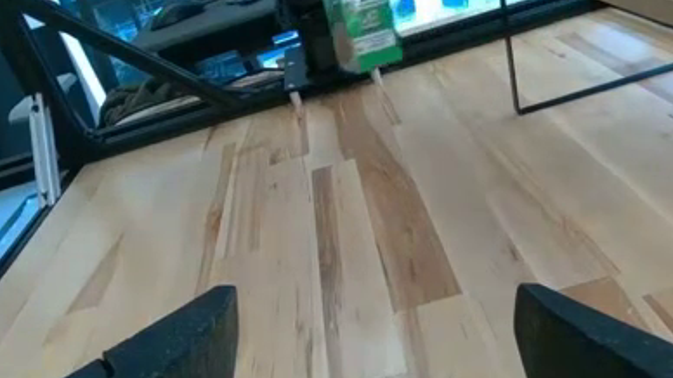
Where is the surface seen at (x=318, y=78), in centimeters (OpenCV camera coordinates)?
(-2.4, -14.3, 73.7)

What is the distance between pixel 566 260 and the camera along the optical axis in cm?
34.2

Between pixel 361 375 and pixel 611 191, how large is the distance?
0.22 m

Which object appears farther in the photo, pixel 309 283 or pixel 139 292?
pixel 139 292

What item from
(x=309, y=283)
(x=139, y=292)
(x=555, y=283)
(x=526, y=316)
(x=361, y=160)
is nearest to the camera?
(x=526, y=316)

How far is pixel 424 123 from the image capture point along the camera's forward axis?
1.885 ft

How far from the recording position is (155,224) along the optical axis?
549mm

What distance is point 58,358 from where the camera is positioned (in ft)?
1.31

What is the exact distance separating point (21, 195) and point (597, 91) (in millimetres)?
727

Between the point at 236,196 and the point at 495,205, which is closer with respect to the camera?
the point at 495,205

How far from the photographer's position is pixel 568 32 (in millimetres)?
685

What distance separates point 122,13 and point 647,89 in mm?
1655

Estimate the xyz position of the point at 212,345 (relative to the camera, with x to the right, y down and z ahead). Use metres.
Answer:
(-0.020, 0.025, 0.087)

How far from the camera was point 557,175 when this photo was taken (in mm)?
426

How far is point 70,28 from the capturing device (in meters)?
0.69

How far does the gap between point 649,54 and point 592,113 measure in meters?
0.13

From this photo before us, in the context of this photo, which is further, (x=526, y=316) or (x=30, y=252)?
(x=30, y=252)

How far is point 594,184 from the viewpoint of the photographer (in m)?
0.40

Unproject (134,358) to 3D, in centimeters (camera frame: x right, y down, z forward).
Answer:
(-2.7, 2.2, 7.3)

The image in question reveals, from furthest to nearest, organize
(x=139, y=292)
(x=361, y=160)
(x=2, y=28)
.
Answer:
(x=2, y=28)
(x=361, y=160)
(x=139, y=292)

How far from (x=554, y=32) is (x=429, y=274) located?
46.4 cm

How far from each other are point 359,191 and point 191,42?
726mm

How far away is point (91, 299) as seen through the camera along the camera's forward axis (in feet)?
1.51
